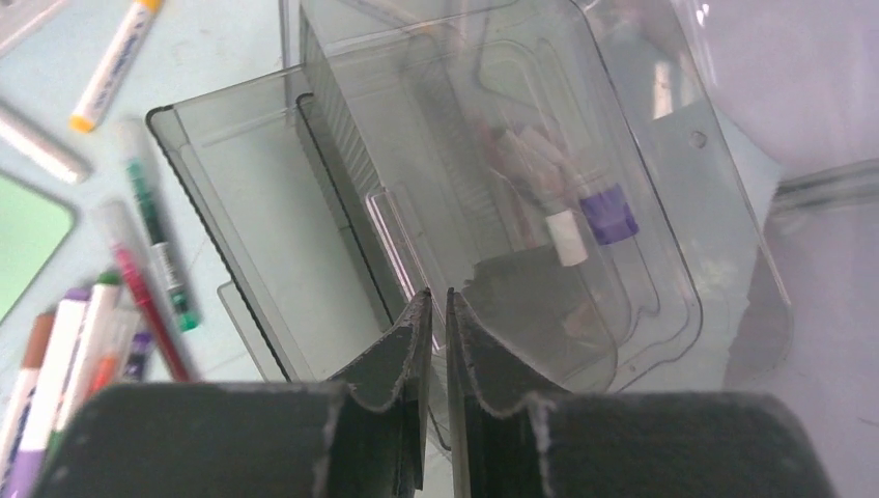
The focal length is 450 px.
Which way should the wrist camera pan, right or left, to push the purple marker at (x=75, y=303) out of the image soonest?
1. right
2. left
1
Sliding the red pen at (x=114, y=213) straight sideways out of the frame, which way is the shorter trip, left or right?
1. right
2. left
2
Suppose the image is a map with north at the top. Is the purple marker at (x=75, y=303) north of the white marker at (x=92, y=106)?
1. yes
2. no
2
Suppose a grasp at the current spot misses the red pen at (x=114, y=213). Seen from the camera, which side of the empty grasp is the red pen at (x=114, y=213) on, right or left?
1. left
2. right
1
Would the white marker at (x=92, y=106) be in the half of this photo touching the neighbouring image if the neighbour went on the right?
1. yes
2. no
2
